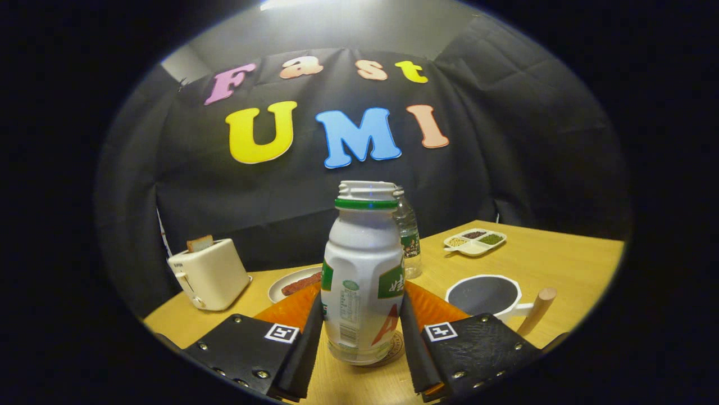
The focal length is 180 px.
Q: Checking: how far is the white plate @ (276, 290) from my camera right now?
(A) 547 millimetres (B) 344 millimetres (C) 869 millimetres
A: (B)
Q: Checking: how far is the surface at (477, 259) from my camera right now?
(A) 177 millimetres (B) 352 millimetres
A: (B)
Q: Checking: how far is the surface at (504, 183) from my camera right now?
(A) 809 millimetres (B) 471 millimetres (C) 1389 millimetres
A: (A)
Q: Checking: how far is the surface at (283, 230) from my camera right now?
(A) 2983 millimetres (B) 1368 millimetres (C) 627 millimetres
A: (C)
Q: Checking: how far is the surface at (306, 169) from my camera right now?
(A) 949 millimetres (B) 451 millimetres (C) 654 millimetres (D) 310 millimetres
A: (C)
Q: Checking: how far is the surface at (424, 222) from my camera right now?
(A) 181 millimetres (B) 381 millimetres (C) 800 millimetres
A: (C)
